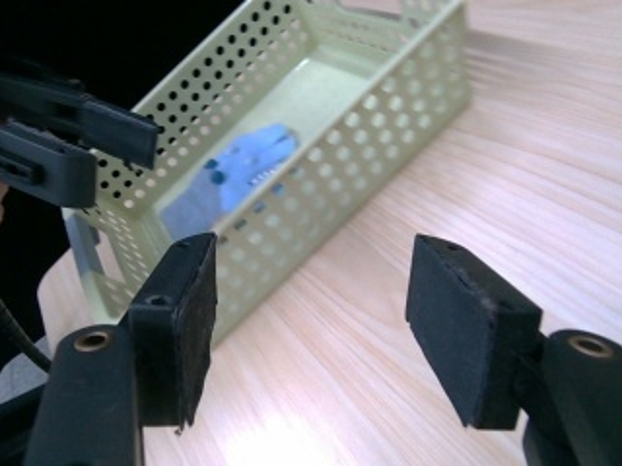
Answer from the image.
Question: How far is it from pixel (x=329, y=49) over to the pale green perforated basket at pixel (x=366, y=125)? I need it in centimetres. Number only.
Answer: 20.0

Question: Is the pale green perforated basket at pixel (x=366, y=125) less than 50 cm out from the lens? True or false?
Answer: true

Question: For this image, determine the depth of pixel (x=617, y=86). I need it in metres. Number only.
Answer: 0.268

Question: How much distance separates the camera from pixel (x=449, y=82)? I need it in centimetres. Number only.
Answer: 28.6

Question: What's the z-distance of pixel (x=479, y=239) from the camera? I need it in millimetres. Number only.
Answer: 255

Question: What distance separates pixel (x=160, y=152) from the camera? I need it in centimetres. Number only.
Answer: 41.2

